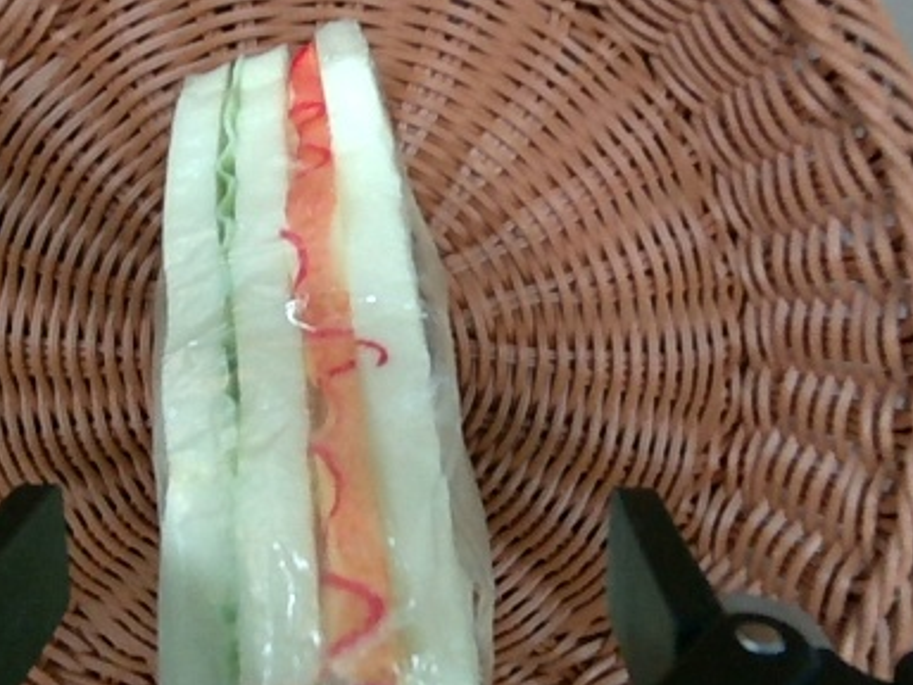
distance, fingertips to the basket at pixel (716, 174) (cm) = 13.6
horizontal and vertical end effector correction for the sandwich at pixel (317, 410) (cm) = left 0.4, then up 1.8
depth to the sandwich at pixel (317, 410) (cm) = 15.8
